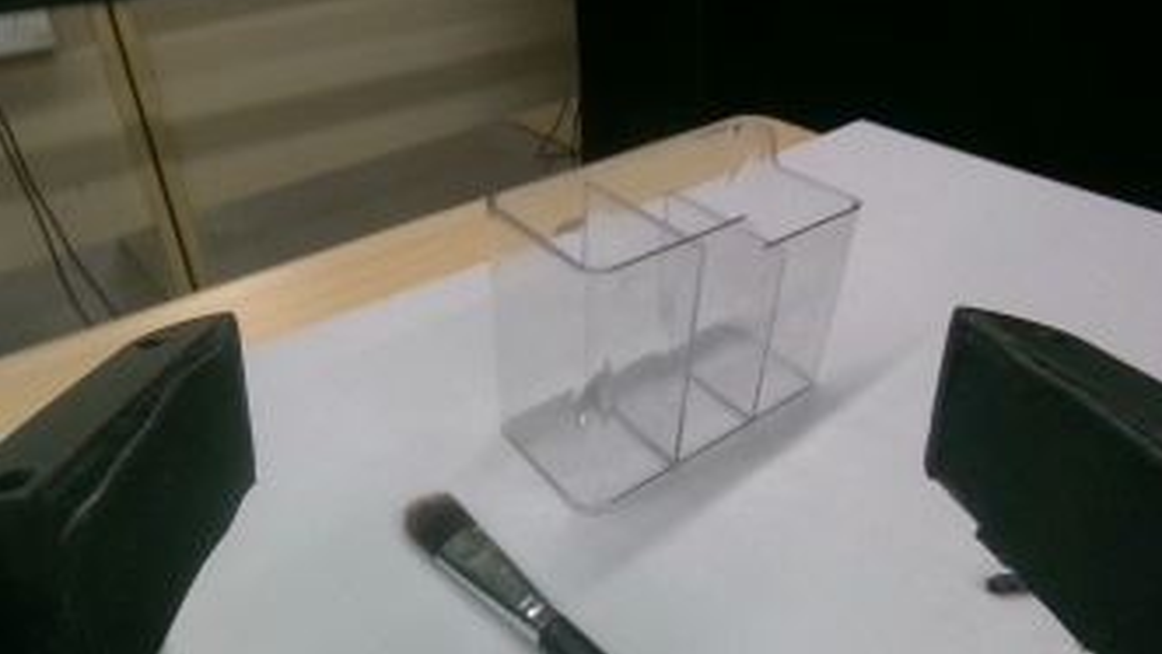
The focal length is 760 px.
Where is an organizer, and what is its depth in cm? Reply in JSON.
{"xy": [673, 323], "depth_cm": 24.0}
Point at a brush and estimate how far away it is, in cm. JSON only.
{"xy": [516, 596], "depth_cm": 23.2}
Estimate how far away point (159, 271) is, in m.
1.516
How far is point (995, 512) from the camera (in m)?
0.082
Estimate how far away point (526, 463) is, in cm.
28.7
